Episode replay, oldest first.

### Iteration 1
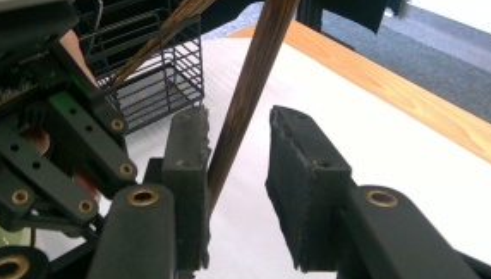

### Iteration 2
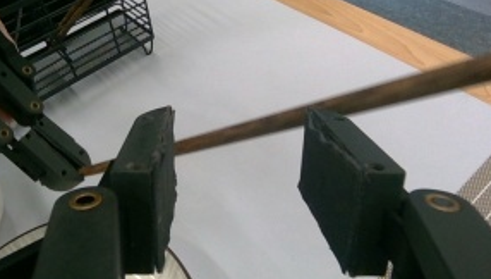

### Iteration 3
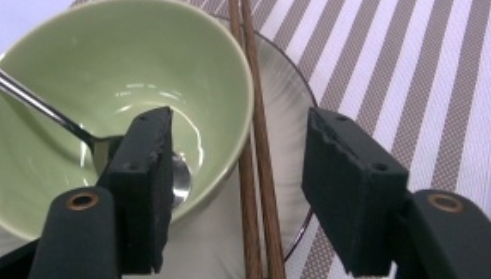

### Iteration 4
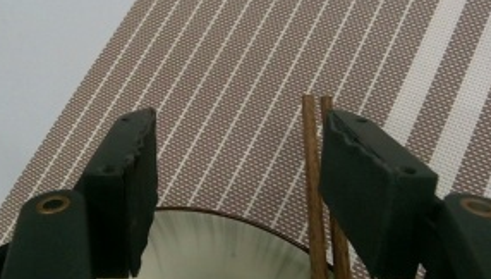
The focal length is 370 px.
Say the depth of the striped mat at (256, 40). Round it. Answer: About 20 cm.
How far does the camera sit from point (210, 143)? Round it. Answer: About 18 cm.
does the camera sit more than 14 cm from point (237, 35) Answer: Yes.
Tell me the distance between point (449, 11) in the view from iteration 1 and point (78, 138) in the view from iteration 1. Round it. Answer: About 193 cm.
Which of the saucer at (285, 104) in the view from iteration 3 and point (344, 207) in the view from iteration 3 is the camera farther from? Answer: The saucer at (285, 104) in the view from iteration 3.
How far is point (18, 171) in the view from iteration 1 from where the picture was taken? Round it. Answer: About 13 cm.
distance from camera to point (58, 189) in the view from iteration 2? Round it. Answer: About 20 cm.
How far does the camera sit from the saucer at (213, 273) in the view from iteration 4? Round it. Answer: About 15 cm.
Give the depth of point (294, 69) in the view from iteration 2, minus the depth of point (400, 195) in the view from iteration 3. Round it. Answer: 34 cm.
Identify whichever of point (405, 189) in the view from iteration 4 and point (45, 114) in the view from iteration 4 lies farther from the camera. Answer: Point (45, 114) in the view from iteration 4.
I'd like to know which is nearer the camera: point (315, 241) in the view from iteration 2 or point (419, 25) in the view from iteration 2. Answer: Point (315, 241) in the view from iteration 2.
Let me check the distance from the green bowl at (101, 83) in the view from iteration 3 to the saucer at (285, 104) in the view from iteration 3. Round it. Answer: About 10 cm.
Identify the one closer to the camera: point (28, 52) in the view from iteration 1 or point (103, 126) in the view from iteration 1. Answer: Point (28, 52) in the view from iteration 1.
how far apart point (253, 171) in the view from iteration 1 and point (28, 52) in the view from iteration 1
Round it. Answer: About 28 cm.
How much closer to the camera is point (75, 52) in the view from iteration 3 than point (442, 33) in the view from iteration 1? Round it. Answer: 158 cm.
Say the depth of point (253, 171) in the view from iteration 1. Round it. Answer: About 39 cm.
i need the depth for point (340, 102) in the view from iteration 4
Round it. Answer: About 18 cm.
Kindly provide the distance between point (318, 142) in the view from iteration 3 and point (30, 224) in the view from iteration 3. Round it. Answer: About 11 cm.
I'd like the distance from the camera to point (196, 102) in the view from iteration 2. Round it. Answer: About 39 cm.
